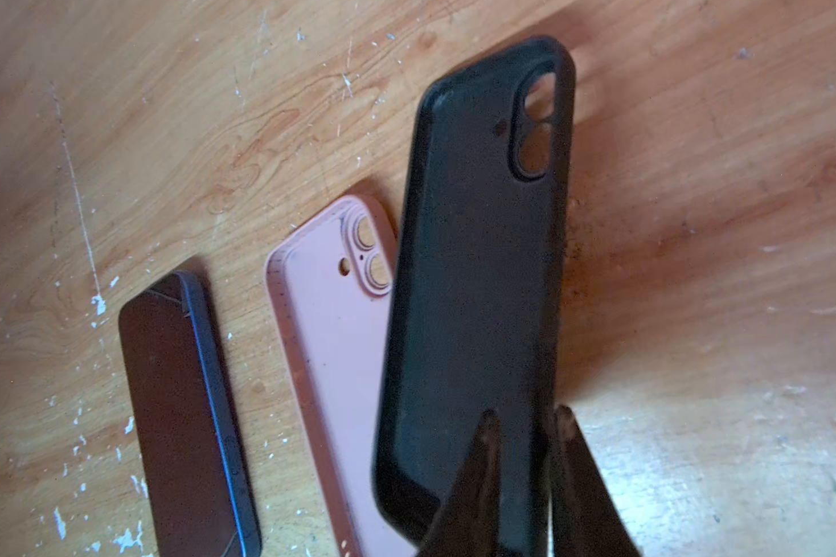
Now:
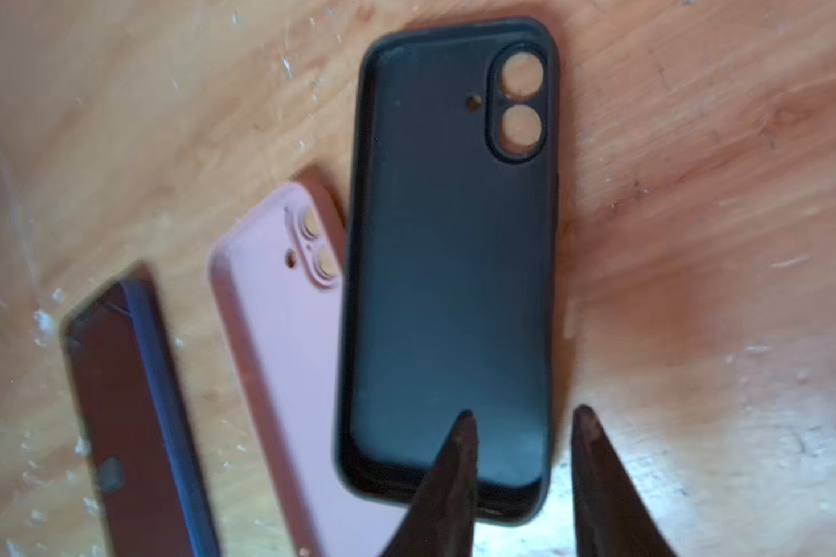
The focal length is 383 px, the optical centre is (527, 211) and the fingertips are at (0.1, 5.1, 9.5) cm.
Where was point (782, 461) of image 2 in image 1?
[814, 498]
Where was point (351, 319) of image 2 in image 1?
[396, 328]
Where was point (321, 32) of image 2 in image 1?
[383, 55]
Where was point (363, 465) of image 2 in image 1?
[397, 481]
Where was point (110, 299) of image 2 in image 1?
[164, 289]
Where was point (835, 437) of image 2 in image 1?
out of view
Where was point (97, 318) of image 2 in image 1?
[152, 307]
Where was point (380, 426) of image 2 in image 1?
[416, 433]
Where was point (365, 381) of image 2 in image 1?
[406, 386]
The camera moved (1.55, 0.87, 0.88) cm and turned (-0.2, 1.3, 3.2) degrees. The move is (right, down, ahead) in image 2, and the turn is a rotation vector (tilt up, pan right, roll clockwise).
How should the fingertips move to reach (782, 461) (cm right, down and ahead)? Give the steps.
In image 1: (814, 498)
Lens distortion: small
With the camera's turn undone = (814, 498) rotated by (0.2, -1.3, -3.2) degrees = (815, 475)
Disparity in x = 815 - 782 = 33 px
Pixels from centre = 815 - 527 = 288 px
Depth = (focal length * move right - pixels from centre * move ahead) / disparity = (383 * 1.55 - 288 * 0.88) / 33 = (593.65 - 253.44) / 33 = 340.21 / 33 = 10.3 cm
Right of the camera ~ 6.9 cm
Down from the camera ~ 6.3 cm
Offset = (right, down, depth) - fingertips = (6.9, 6.3, 10.3) - (0.1, 5.1, 9.5) = (6.8, 1.2, 0.8) cm
Between the fingers? no
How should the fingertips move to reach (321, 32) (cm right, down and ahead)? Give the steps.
In image 1: (383, 55)
Lens distortion: small
With the camera's turn undone = (383, 55) rotated by (0.2, -1.3, -3.2) degrees = (364, 61)
Disparity in x = 364 - 321 = 43 px
Pixels from centre = 364 - 527 = -163 px
Depth = (focal length * move right - pixels from centre * move ahead) / disparity = (383 * 1.55 - (-163) * 0.88) / 43 = (593.65 - (-143.44)) / 43 = 737.09 / 43 = 17.1 cm
Right of the camera ~ -9.2 cm
Down from the camera ~ -7.5 cm
Offset = (right, down, depth) - fingertips = (-9.2, -7.5, 17.1) - (0.1, 5.1, 9.5) = (-9.3, -12.6, 7.6) cm
Between the fingers? no
